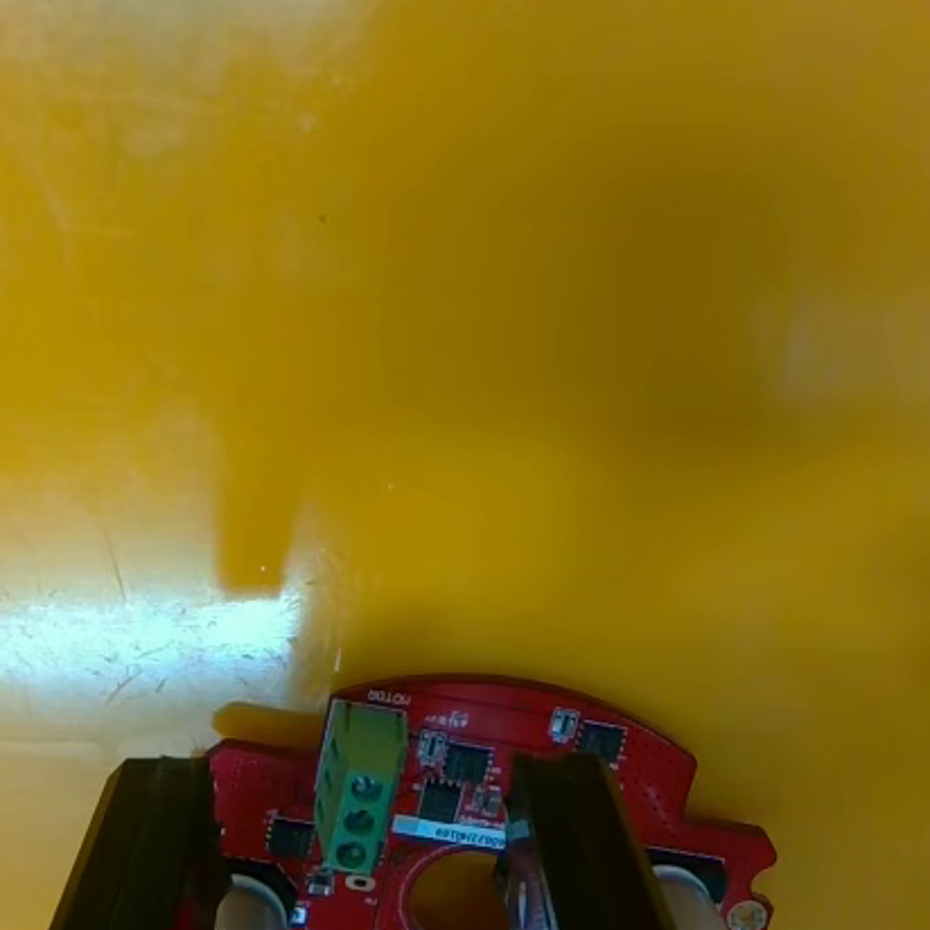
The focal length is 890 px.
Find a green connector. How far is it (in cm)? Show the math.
Pixel: (360, 770)
Edge pixels: (340, 870), (372, 706)
Apparent size = √((372 − 340)² + (870 − 706)²) = 167 px
Real size ≈ 2.4 cm
Distance from the camera = focal length × real size / apparent size = 890 × 2.4 / 167 = 12.8 cm
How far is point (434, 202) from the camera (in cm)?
10.0
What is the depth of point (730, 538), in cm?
11.5
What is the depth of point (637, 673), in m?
0.123
